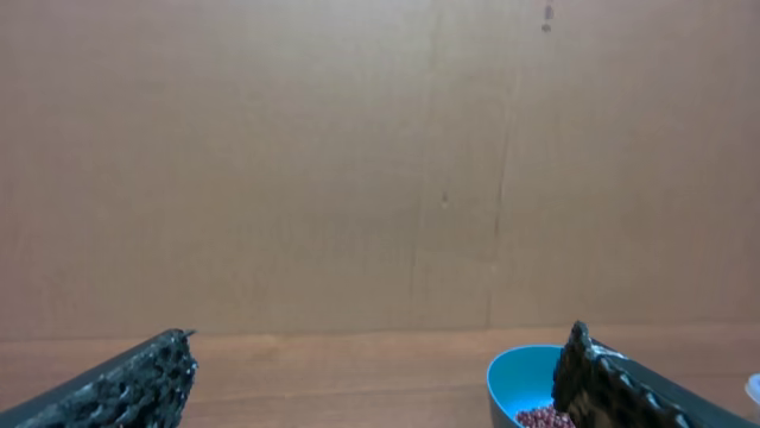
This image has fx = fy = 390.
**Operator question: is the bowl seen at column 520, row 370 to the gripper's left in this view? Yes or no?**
no

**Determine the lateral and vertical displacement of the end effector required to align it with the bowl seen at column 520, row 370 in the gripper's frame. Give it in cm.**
14.9 cm to the right / 25.8 cm down

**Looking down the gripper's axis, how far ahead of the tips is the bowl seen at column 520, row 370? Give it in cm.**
roughly 22.6 cm

